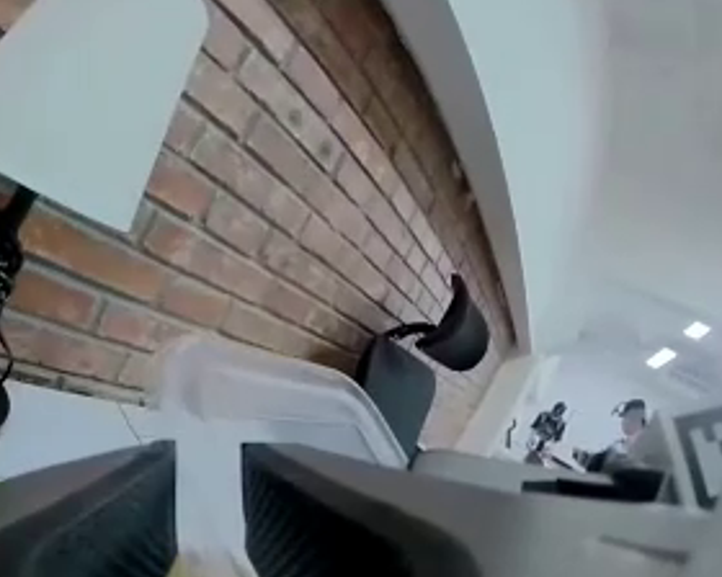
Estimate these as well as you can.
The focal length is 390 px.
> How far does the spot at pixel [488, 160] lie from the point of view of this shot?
85.9cm
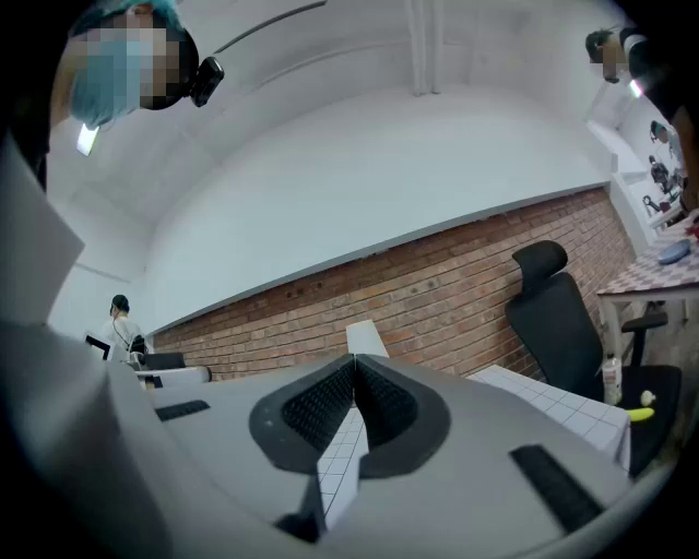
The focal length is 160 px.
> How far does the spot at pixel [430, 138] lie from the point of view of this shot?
81.9cm
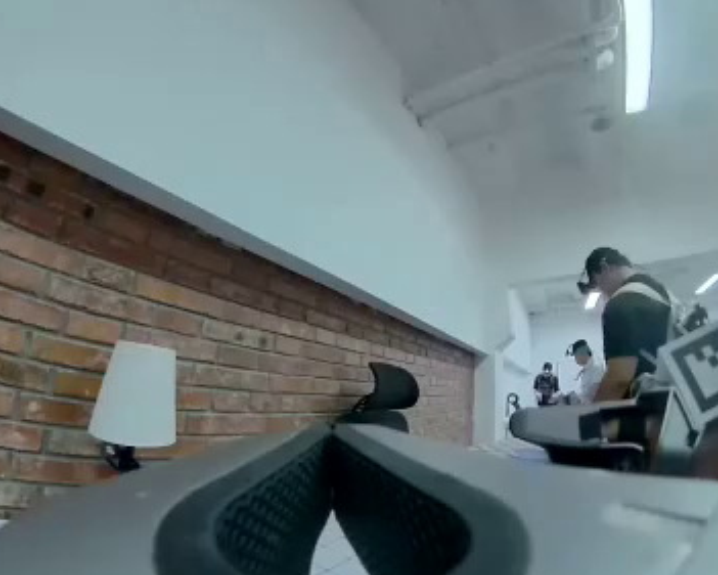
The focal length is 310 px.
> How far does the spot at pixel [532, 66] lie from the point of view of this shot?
148.7cm
